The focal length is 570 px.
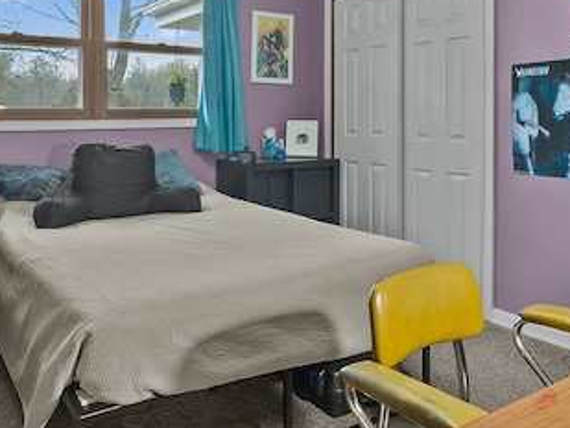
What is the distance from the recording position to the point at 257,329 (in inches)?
76.8

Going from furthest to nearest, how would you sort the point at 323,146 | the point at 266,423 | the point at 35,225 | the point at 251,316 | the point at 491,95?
the point at 323,146 > the point at 491,95 > the point at 35,225 > the point at 266,423 > the point at 251,316

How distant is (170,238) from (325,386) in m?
0.89

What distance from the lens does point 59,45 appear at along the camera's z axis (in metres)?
3.50

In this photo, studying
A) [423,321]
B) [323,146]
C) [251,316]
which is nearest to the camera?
[423,321]

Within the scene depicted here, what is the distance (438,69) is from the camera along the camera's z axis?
3674mm

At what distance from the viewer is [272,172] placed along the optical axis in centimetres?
411

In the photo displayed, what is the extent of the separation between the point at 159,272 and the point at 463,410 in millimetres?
1190

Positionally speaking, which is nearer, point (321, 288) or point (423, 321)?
point (423, 321)

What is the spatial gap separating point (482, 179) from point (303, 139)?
1487 millimetres

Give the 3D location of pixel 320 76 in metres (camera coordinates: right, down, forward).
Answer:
(0.27, -1.10, 4.52)

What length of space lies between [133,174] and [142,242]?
0.74 meters

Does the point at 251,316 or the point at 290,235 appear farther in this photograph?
the point at 290,235

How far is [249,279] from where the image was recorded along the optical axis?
6.62ft

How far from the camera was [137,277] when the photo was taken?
1.94m

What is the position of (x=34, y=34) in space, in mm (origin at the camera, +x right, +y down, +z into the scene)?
(-1601, -1144, 3414)

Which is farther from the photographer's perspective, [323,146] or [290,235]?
[323,146]

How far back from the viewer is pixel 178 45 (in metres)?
3.96

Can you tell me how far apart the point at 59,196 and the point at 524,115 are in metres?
2.55

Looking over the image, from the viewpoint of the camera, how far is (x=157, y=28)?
154 inches

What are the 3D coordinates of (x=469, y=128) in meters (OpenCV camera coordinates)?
(1.09, -0.53, 3.53)

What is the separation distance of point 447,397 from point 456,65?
2.81 metres

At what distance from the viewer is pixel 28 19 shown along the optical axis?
3398 mm
